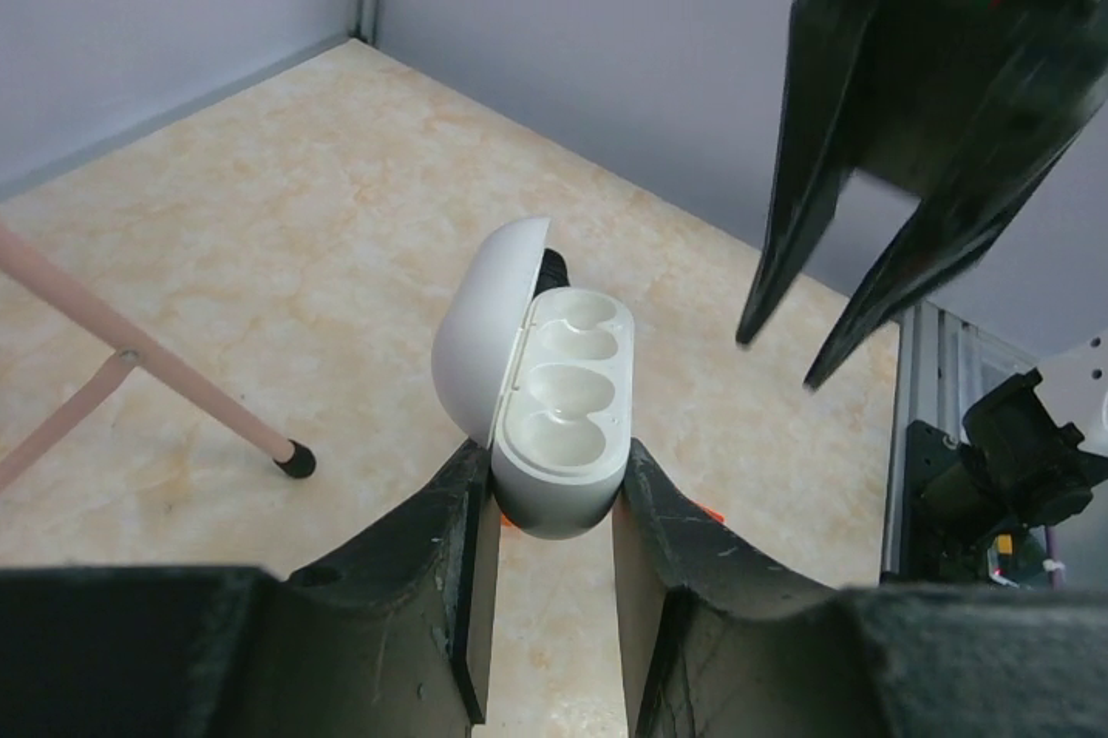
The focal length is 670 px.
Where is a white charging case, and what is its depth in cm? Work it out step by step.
Pixel: (530, 352)
Endpoints: (476, 254), (614, 495)
Apparent span = √((614 − 476)² + (495 − 254)²) = 278 px
Real span ≈ 5.3 cm
Depth = focal length × real span ÷ apparent span = 670 × 5.3 ÷ 278 = 12.8 cm
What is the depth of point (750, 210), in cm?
78.0
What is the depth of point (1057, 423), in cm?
43.1
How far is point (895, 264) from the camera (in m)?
0.20
